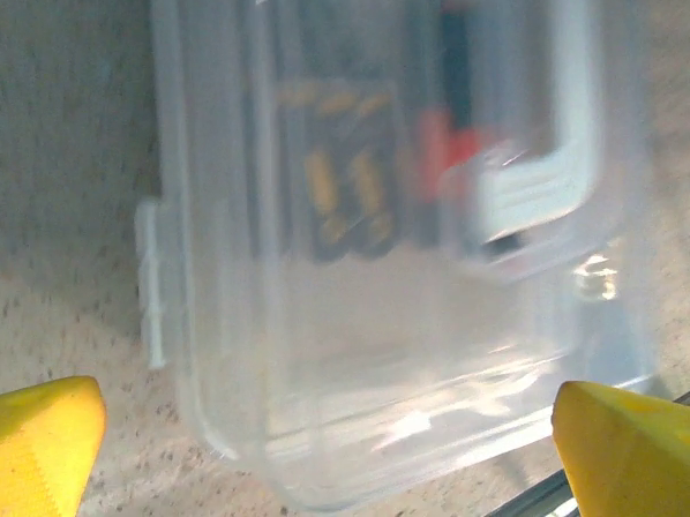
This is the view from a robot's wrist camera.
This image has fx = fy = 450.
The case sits 9.9 inches from the camera.
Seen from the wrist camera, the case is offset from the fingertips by 1.4 inches right.
